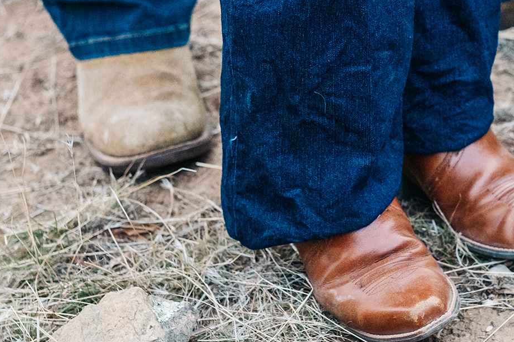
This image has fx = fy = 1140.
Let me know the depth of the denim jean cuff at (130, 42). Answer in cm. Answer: 137 cm.
